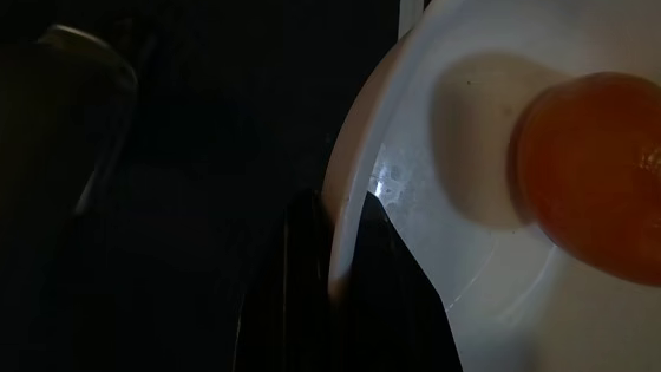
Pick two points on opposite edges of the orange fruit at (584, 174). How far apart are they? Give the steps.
Physical size ≈ 4.9 cm
Endpoints: (584, 78), (584, 261)
Size in pixels = 261 - 78 = 183 px
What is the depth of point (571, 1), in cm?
12.4
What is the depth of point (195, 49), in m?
0.659
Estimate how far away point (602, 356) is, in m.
0.147
